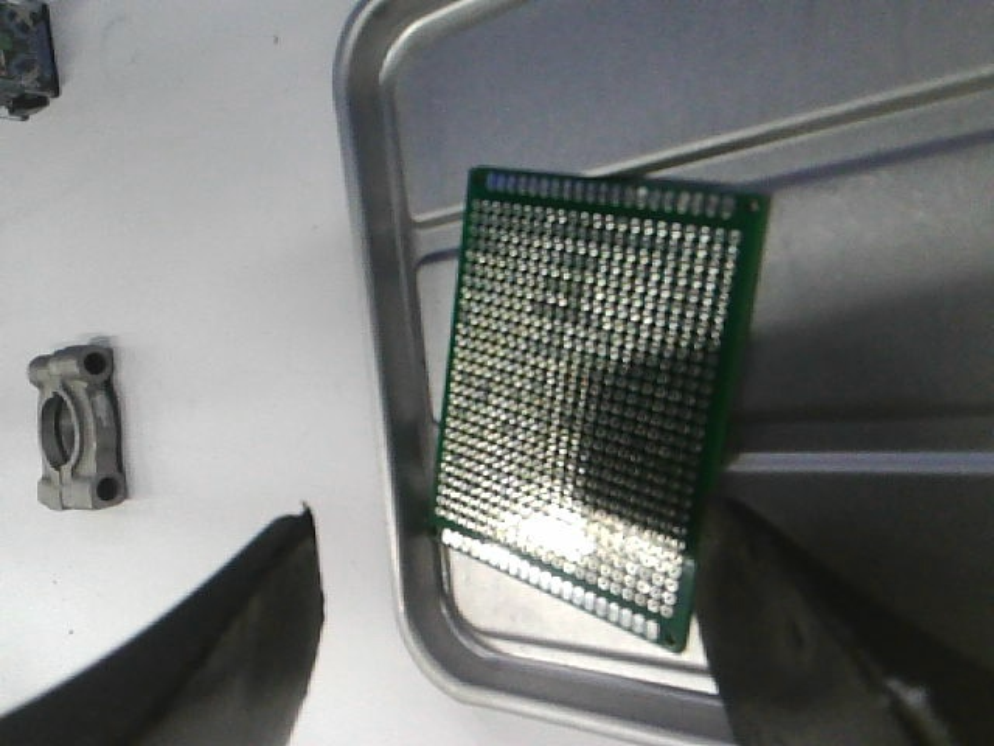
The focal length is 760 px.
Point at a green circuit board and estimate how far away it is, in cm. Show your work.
Pixel: (606, 291)
Endpoints: (552, 593), (621, 179)
Size in the image = √((621 - 552)² + (593 - 179)²) = 420 px
Actual size ≈ 7.9 cm
Distance from the camera = focal length × actual size / size in the image = 760 × 7.9 / 420 = 14.3 cm
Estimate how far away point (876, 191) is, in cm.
11.1
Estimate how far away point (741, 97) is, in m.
0.121
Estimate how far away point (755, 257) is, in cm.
12.1
